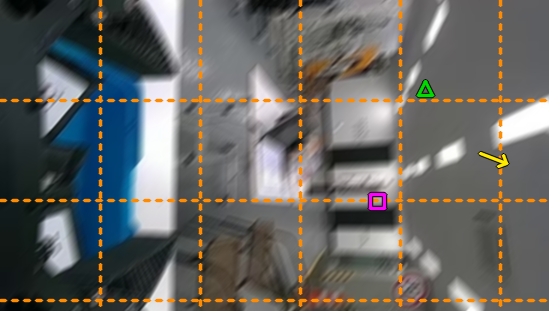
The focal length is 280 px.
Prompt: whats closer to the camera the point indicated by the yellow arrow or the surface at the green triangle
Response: the point indicated by the yellow arrow

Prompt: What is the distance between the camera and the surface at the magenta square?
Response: 9.33 metres

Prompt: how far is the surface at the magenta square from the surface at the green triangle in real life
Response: 4.35 metres

